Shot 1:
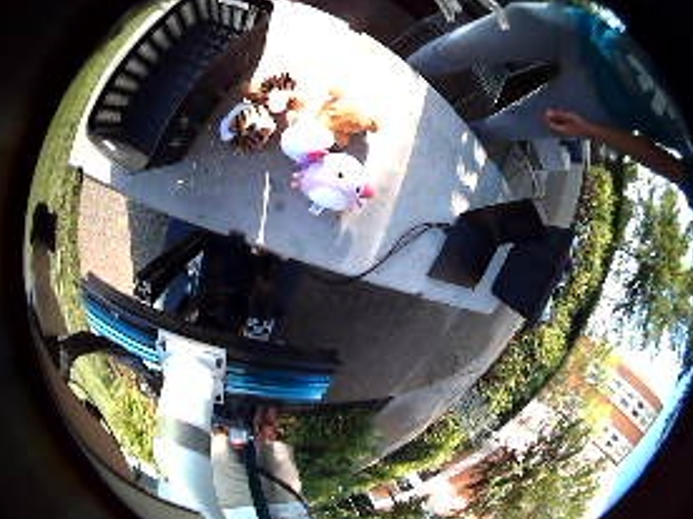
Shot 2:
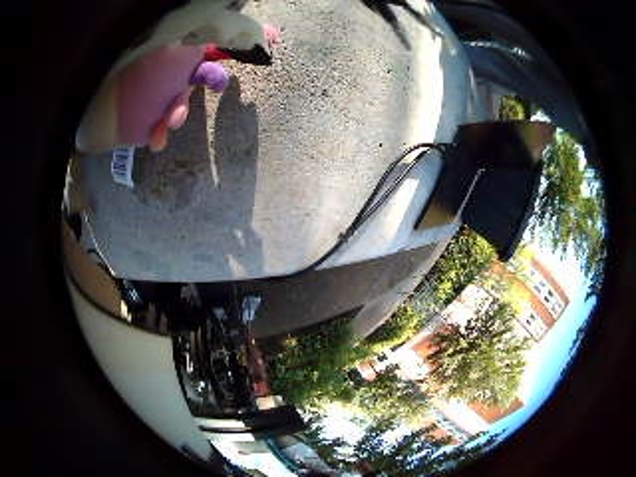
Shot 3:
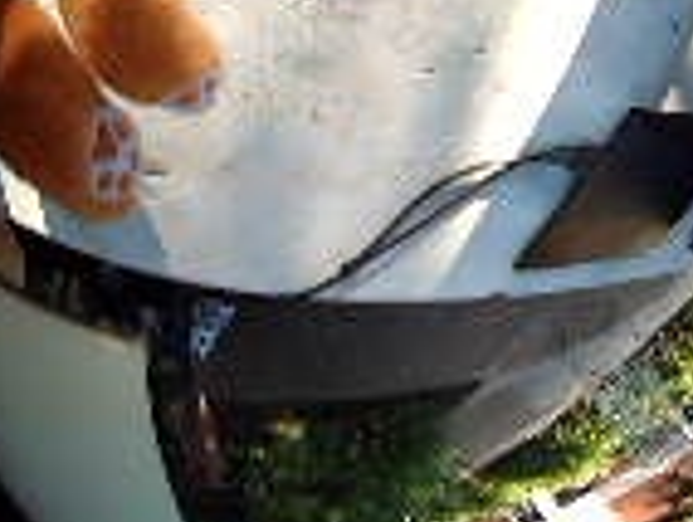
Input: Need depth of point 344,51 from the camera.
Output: approximately 0.208 m
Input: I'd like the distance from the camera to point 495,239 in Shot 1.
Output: approximately 0.636 m
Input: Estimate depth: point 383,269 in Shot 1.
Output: approximately 0.554 m
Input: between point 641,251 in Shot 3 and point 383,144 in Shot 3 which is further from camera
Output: point 641,251 in Shot 3
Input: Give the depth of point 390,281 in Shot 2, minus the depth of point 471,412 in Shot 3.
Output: -0.787 m
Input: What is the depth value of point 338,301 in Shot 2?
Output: approximately 1.483 m
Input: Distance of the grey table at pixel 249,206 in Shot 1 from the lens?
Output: approximately 0.381 m
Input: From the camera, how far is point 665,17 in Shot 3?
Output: approximately 0.187 m
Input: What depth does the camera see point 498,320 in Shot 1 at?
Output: approximately 2.124 m
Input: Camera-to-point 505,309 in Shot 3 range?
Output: approximately 1.639 m
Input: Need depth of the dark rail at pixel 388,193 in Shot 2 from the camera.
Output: approximately 0.183 m
